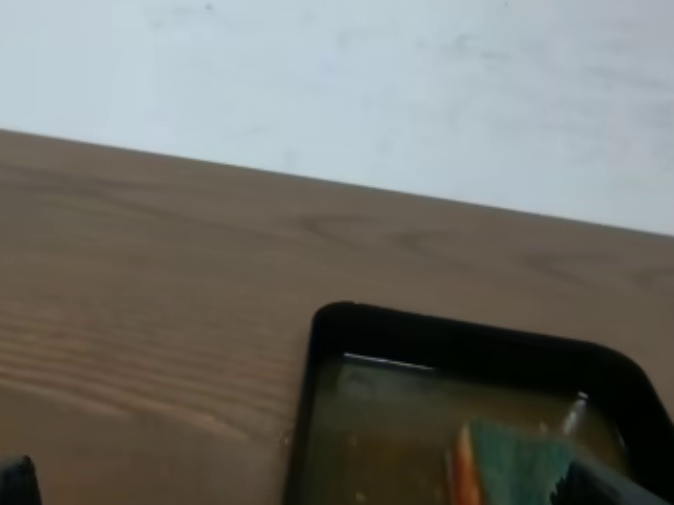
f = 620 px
1. between point x=343, y=171 and point x=2, y=175 which is further from camera
point x=343, y=171
2. So how far away from us is point x=71, y=440 in this picture?
around 28.9 centimeters
3. how far between point x=349, y=326 and point x=454, y=217
around 25.1 centimeters
4. I'm trying to figure out if point x=349, y=326 or point x=669, y=201 is closer to the camera. Which?
point x=349, y=326
5. I need the actual distance from point x=531, y=215 to point x=2, y=175, not the on-screen one.
around 48.1 centimeters
